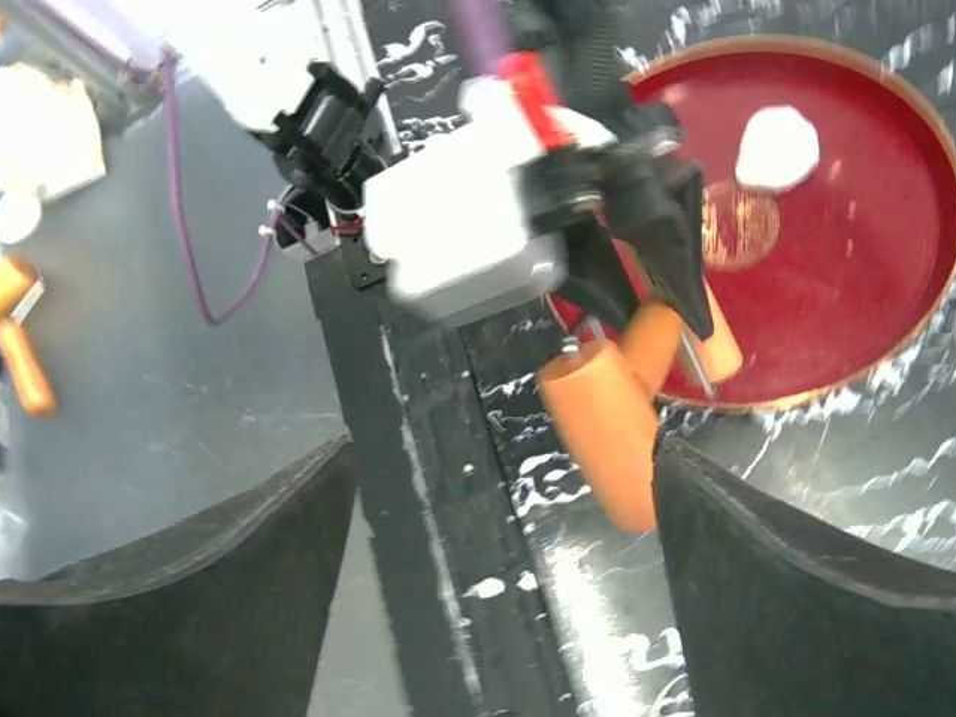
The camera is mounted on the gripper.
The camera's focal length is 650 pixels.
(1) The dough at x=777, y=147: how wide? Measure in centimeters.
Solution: roughly 5.7 cm
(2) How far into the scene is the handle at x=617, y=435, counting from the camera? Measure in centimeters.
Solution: 20.1 cm.
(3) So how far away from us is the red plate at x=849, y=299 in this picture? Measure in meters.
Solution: It's roughly 0.454 m from the lens.
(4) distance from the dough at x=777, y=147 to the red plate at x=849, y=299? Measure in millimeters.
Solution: Estimated: 129 mm.
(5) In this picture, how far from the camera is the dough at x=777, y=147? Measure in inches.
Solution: The depth is 19.2 in.
